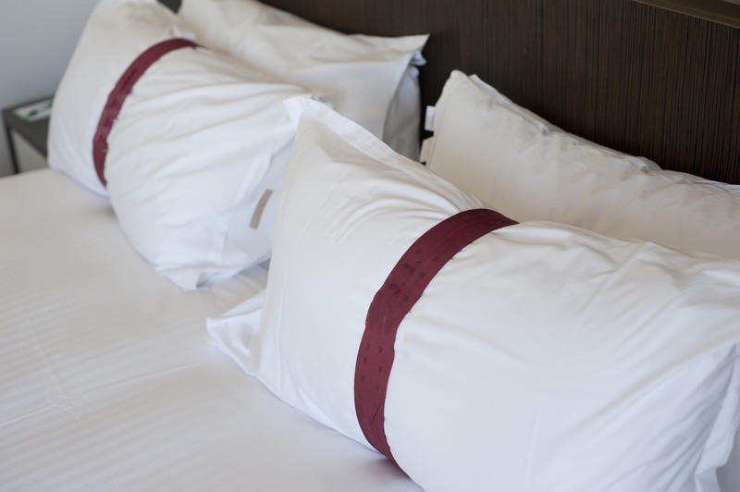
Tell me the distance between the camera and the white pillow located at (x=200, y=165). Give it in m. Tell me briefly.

It's roughly 2.31 metres from the lens.

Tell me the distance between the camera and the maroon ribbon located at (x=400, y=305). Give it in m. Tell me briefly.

It's roughly 1.66 metres from the lens.

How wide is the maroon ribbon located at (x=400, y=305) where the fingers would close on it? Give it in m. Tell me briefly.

0.05 metres, roughly.

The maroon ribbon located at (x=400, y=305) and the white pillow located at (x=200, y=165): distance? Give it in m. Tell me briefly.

They're about 0.80 metres apart.

